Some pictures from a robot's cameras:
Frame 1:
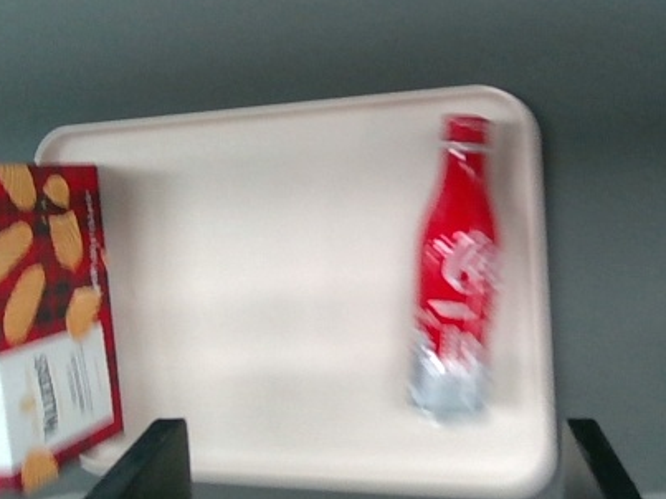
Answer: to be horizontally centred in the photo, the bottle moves left.
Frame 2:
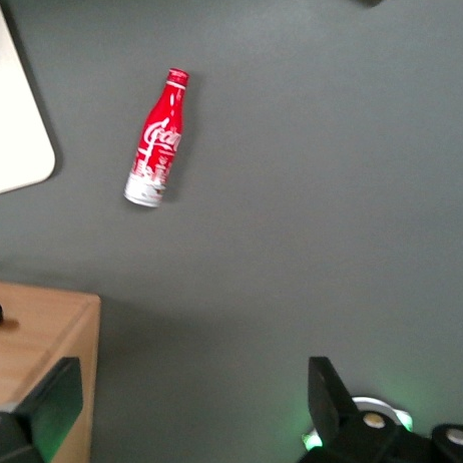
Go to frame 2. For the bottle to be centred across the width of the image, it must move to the right.
